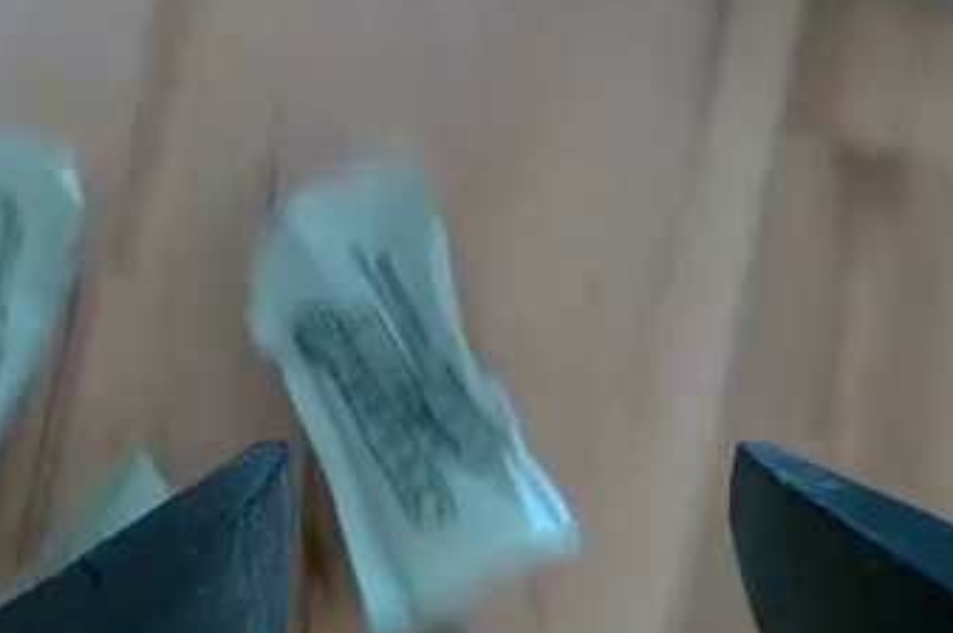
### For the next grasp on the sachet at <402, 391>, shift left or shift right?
left

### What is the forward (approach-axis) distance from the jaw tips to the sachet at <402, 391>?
about 21 millimeters

